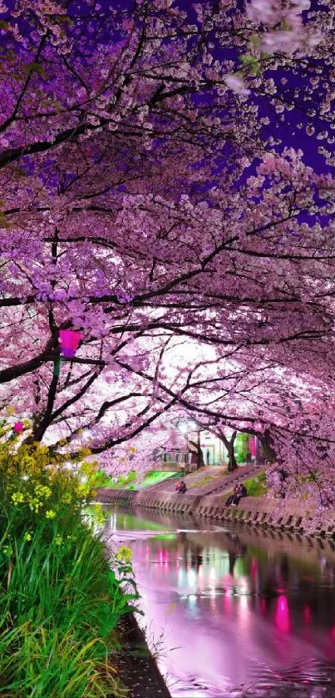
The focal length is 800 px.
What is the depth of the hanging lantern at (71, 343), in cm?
981.2
